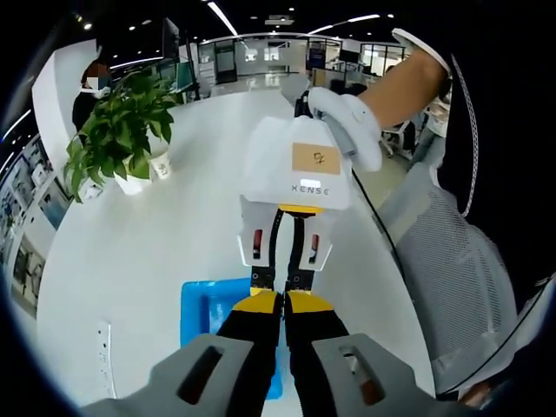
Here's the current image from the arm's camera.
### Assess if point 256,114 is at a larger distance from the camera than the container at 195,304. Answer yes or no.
yes

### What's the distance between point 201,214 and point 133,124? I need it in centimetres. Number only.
27.8

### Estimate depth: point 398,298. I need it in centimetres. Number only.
24.0

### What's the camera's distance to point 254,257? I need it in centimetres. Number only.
15.8

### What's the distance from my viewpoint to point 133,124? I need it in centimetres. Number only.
28.5

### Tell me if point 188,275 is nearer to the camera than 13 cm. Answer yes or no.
no

